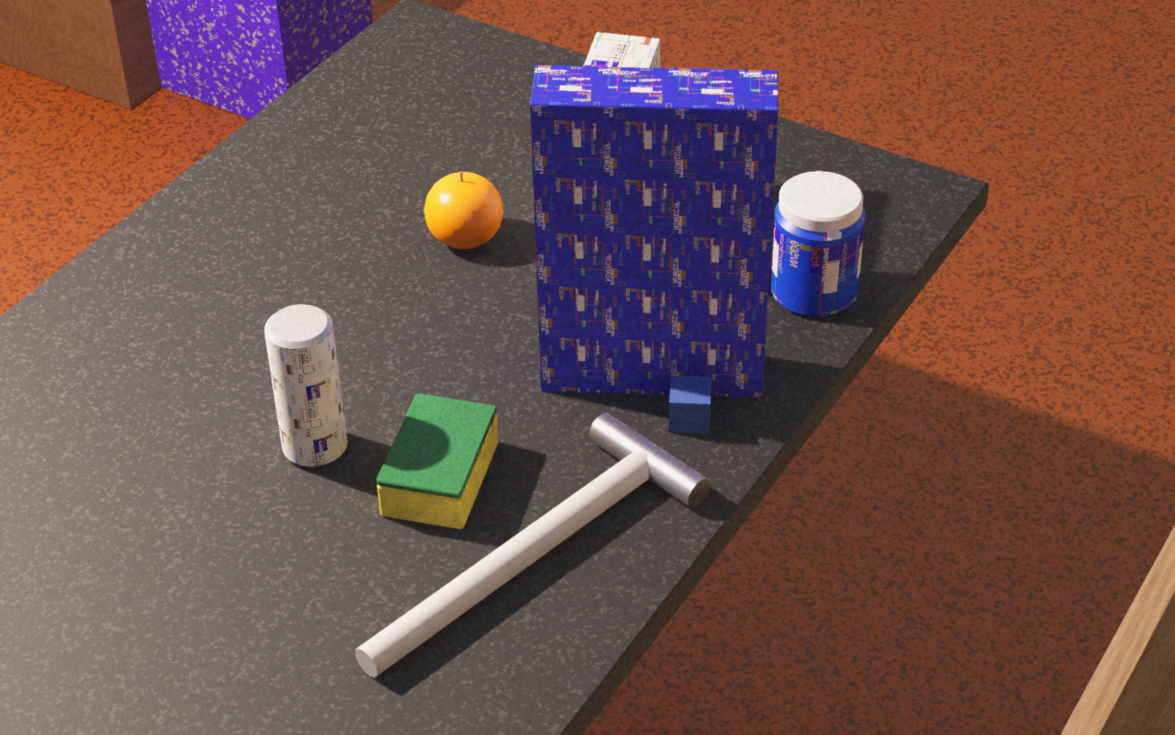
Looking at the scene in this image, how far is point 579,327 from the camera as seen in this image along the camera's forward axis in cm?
169.6

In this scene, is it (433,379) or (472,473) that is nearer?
(472,473)

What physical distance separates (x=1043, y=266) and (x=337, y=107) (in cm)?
126.0

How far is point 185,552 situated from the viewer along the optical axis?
1609mm

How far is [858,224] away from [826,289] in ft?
0.21

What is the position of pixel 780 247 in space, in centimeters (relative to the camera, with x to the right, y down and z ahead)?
(16.7, -10.3, 178.3)

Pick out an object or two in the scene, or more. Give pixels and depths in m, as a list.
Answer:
- sponge (438, 461): 1.624 m
- can (307, 385): 1.617 m

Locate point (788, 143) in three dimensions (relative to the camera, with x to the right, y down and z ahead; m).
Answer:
(0.196, -0.218, 2.014)

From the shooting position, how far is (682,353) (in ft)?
5.60

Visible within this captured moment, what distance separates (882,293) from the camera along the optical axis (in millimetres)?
1838

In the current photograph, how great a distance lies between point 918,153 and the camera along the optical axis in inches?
124.36

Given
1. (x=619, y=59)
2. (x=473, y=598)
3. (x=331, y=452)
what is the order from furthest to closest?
(x=619, y=59) > (x=331, y=452) > (x=473, y=598)

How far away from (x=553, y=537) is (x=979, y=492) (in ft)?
3.73

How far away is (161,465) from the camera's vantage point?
66.30 inches

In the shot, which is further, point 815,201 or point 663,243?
point 815,201

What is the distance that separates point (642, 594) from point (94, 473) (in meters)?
0.46

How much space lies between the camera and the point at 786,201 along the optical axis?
176.1 centimetres

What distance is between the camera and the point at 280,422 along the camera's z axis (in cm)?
165.9
